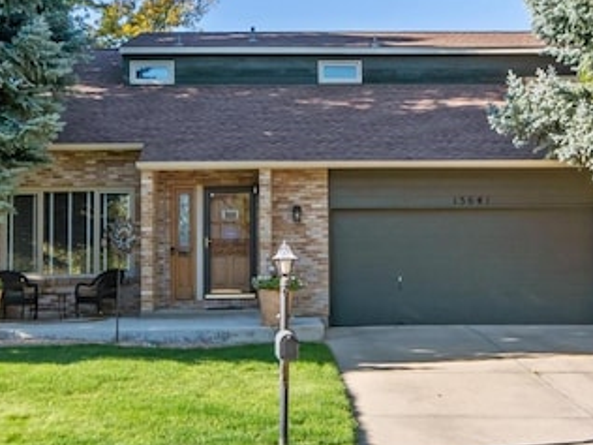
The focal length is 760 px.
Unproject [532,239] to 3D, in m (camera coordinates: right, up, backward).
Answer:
(4.30, -0.30, -13.81)

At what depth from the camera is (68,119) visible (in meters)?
14.4

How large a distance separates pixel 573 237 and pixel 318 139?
4.99 m

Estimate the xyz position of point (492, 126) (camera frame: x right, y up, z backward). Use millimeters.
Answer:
(3498, 1711, -13451)

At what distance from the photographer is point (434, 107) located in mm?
15390

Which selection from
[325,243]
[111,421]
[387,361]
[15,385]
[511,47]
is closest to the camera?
[111,421]

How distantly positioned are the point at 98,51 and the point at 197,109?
5.00 meters

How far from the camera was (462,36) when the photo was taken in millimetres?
18315

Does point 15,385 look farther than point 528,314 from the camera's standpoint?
No

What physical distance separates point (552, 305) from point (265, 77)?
7565 mm

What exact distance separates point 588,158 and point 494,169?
1.90 meters

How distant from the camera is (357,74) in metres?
16.6

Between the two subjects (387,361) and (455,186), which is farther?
(455,186)

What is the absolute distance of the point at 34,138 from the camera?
35.3ft

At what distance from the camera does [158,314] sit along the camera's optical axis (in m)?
13.1

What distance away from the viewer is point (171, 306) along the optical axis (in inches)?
536

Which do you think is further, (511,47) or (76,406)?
(511,47)

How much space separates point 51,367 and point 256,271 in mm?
5408

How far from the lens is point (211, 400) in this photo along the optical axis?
7673 millimetres

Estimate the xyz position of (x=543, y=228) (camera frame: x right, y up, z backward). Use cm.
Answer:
(451, -10, -1382)

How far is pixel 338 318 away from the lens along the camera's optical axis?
1366cm

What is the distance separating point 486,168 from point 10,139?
803 centimetres

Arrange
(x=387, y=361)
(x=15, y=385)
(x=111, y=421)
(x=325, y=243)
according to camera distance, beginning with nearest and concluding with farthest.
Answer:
(x=111, y=421) < (x=15, y=385) < (x=387, y=361) < (x=325, y=243)
